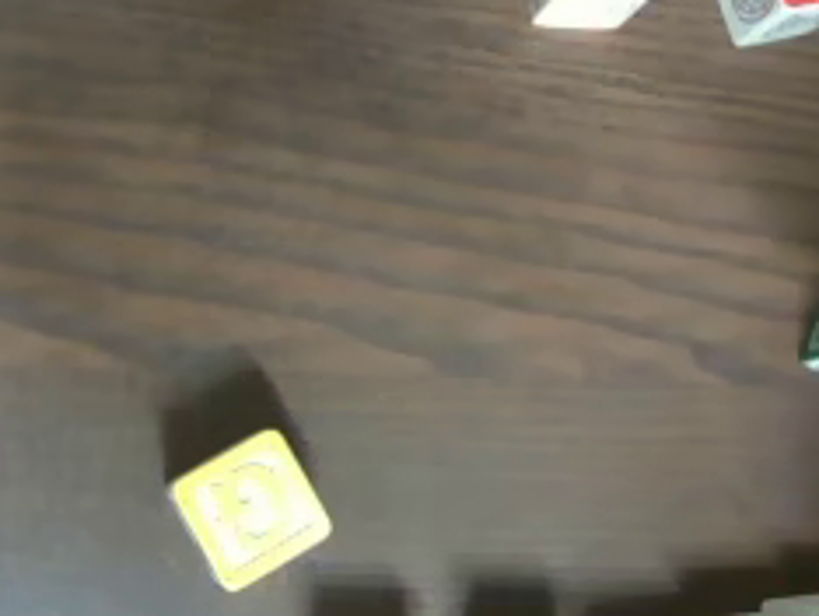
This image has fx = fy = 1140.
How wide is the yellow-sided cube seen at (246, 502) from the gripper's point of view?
Approximately 3.0 centimeters.
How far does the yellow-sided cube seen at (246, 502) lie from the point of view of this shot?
27.8 centimeters.
